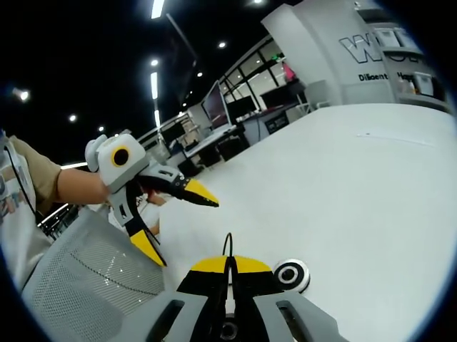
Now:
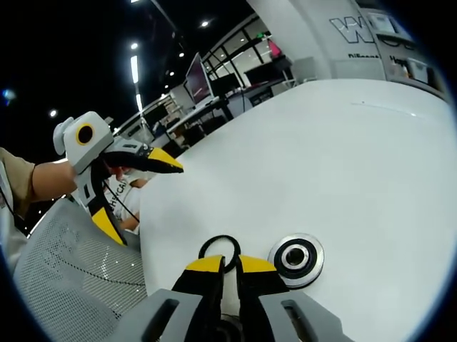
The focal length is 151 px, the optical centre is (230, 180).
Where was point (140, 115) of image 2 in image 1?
[157, 131]
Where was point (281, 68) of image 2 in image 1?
[295, 92]
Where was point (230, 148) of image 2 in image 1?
[245, 178]
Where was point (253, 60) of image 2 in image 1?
[268, 82]
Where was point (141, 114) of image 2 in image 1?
[158, 130]
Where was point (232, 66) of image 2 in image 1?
[248, 88]
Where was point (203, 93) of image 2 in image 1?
[221, 121]
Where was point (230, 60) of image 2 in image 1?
[246, 81]
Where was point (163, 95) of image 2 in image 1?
[180, 112]
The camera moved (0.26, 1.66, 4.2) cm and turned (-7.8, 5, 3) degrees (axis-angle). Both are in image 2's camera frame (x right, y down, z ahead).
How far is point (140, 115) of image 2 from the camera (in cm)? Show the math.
Match in image 1: (157, 131)
Lens distortion: too large to triangulate
Depth ≈ 321.0 cm
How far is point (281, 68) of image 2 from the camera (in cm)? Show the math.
Match in image 1: (295, 92)
Lens distortion: too large to triangulate
Depth ≈ 143.2 cm
